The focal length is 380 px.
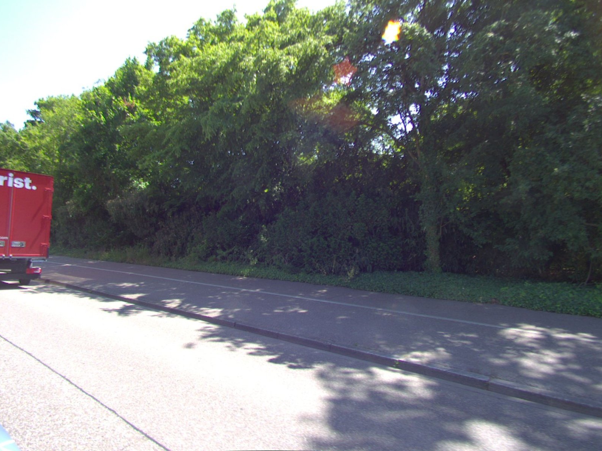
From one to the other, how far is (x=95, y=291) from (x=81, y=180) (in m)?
15.1

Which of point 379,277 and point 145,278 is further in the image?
point 145,278

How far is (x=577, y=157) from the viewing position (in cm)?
797

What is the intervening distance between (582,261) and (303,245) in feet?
23.0

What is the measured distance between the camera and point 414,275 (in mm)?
11045

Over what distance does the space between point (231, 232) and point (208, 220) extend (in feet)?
15.4

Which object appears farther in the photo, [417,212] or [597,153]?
[417,212]

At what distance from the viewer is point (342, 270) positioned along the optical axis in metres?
10.9

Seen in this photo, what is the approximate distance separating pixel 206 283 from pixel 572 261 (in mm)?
9858

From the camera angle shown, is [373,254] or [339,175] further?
[339,175]

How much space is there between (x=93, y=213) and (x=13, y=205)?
14.3m

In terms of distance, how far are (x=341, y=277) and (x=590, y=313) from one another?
5.55 metres

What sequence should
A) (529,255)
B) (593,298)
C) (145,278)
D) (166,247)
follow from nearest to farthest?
(593,298), (529,255), (145,278), (166,247)

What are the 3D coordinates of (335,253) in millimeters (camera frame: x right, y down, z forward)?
(1001, 818, 11280)

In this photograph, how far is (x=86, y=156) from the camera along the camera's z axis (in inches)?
835

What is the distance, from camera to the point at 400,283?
9.92 metres

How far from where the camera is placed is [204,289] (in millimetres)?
10830

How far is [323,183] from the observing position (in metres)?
14.5

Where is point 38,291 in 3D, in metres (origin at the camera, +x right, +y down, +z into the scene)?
(-8.21, 2.02, 11.18)

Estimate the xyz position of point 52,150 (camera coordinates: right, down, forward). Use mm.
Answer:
(-22250, -6535, 32055)

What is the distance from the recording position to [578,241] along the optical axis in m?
8.00

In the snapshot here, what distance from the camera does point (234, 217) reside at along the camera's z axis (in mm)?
15378

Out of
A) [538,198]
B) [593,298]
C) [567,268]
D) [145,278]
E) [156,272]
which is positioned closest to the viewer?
[593,298]
